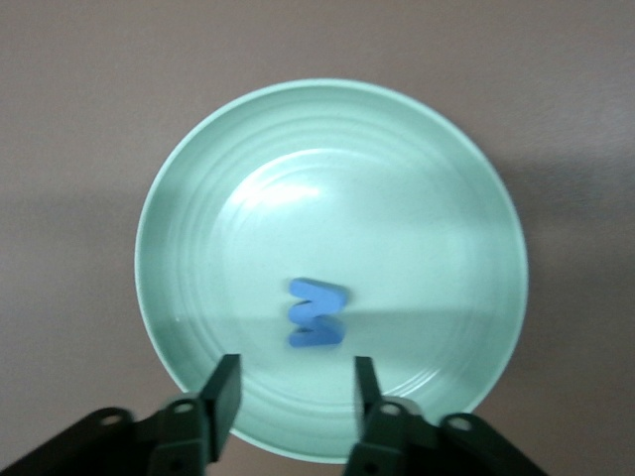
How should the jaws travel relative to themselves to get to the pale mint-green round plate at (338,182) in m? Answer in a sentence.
Travel 0.020 metres right, 0.090 metres up and 0.048 metres forward.

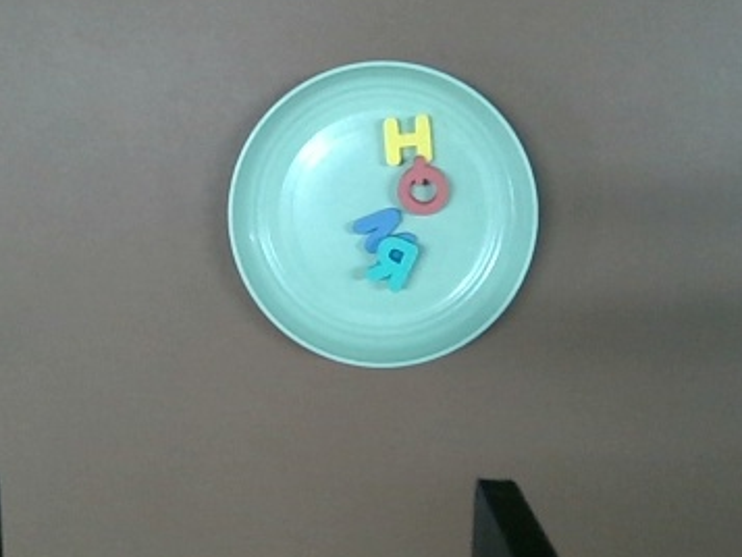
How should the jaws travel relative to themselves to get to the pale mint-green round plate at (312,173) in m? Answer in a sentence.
Travel 0.025 metres right, 0.056 metres up and 0.387 metres forward.

